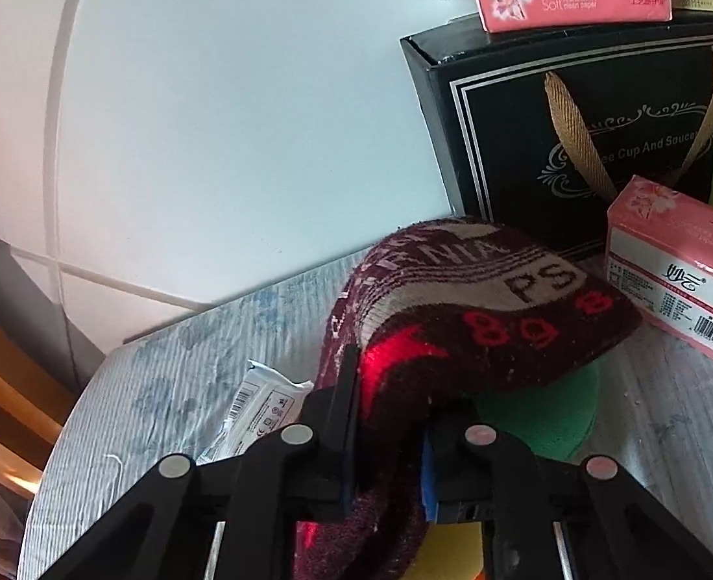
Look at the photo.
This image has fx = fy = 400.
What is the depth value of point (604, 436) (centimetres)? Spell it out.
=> Nineteen centimetres
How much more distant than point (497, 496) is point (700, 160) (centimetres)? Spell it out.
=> Fourteen centimetres
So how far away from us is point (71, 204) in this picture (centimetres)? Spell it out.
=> Thirty-three centimetres
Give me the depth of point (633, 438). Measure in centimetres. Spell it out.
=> Eighteen centimetres
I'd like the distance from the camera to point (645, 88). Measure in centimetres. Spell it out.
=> Seventeen centimetres
